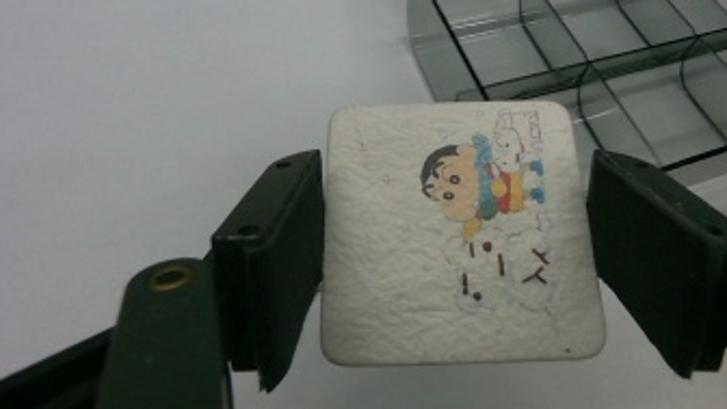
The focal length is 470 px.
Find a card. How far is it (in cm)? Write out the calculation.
Location: (459, 284)
Opposite edges: (328, 237), (588, 229)
Apparent size = sqrt((588 - 328)^2 + (237 - 229)^2) = 260 px
Real size ≈ 5.2 cm
Depth = focal length * real size / apparent size = 470 * 5.2 / 260 = 9.4 cm
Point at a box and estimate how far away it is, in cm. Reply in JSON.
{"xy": [628, 5], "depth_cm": 25.1}
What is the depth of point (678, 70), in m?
0.23
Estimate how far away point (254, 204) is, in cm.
7.7
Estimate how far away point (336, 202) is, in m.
0.10
